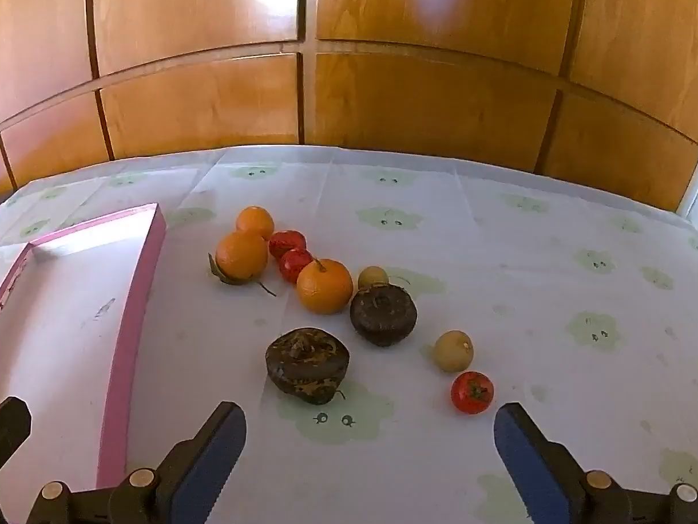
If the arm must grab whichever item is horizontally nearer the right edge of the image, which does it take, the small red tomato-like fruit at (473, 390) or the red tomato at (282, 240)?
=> the small red tomato-like fruit
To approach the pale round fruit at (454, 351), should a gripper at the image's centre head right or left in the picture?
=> right
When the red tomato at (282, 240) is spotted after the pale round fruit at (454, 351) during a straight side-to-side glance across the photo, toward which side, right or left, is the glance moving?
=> left
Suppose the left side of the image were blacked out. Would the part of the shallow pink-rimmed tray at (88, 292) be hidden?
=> yes
